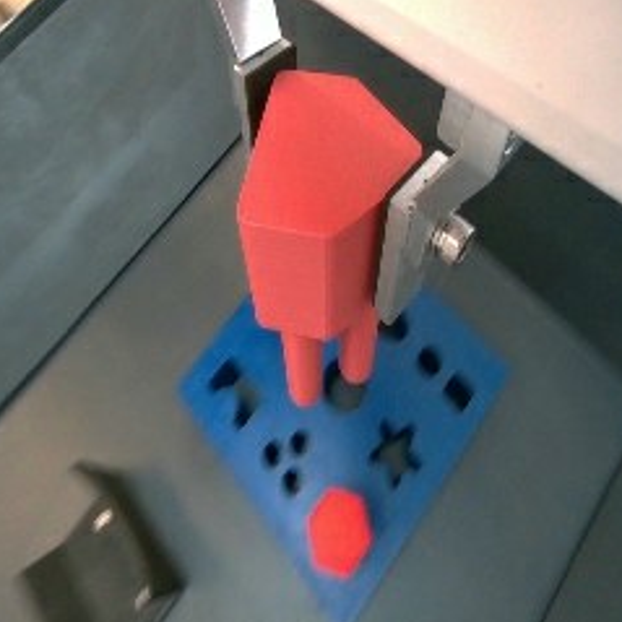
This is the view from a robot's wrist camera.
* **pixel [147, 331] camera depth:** 484 mm.
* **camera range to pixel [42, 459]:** 455 mm.
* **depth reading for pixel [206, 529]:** 414 mm.
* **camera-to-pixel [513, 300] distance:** 441 mm.
